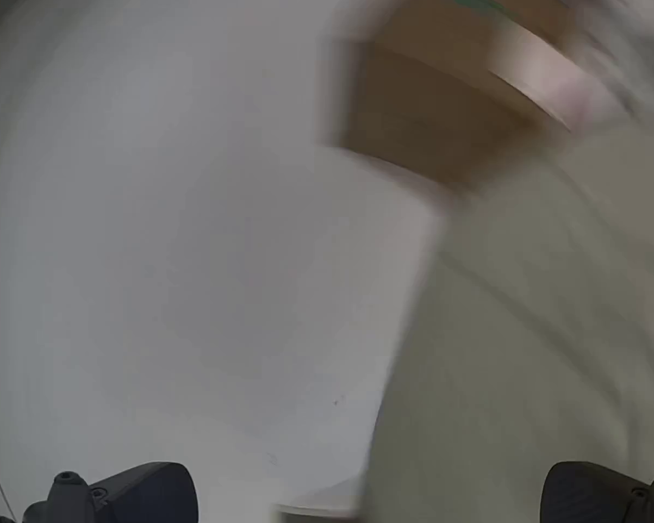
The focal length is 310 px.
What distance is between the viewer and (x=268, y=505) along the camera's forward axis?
1100 millimetres

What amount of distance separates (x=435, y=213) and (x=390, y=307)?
1.278 feet

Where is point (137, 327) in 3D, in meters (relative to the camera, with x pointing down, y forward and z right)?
(0.228, 1.092, -0.775)

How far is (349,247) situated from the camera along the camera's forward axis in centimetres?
109.5

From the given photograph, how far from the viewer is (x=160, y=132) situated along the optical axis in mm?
1095

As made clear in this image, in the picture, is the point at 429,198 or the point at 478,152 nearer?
the point at 478,152

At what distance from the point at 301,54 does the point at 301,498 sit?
1886 millimetres

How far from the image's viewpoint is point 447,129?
2.532 feet

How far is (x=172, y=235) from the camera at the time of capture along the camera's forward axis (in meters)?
1.095

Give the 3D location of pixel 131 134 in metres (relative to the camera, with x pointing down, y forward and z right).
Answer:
(-0.567, 1.095, -0.824)

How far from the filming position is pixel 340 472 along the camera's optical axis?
3.633 ft

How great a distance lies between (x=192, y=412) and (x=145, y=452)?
1.235 ft

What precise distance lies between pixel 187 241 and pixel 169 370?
1.667ft

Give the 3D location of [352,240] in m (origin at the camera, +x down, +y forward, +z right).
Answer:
(-0.077, 1.095, 0.089)

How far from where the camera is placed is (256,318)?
1096mm

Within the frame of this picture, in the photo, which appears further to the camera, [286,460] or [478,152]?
[286,460]

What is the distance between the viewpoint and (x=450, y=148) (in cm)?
86.7

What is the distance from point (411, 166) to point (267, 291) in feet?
2.256

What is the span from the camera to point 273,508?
43.38 inches

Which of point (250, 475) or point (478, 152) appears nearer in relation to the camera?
point (478, 152)

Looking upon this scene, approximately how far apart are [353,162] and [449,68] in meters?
0.587
